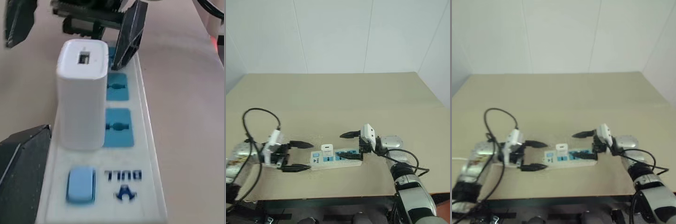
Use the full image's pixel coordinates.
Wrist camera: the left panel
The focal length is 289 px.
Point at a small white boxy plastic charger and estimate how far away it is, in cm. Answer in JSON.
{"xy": [82, 93], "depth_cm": 13.3}
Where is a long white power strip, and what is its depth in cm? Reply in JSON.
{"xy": [114, 178], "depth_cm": 14.2}
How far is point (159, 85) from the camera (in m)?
0.267
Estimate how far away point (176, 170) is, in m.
0.197
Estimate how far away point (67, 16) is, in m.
0.228
